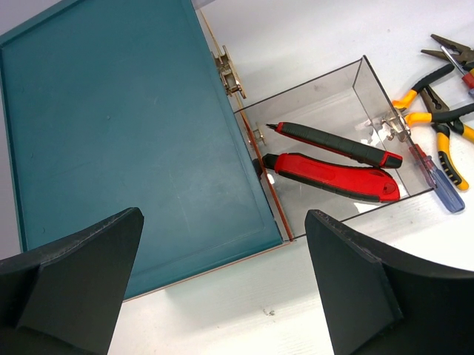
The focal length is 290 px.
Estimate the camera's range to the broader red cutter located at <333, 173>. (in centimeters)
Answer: 33.3 centimeters
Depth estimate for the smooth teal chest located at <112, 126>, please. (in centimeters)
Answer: 27.3 centimeters
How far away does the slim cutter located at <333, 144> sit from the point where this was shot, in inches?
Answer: 12.7 inches
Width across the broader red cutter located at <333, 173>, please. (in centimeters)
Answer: 3.3 centimeters
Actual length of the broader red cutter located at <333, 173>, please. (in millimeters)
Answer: 154 millimeters
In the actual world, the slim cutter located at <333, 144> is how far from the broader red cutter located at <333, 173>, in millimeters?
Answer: 34 millimeters
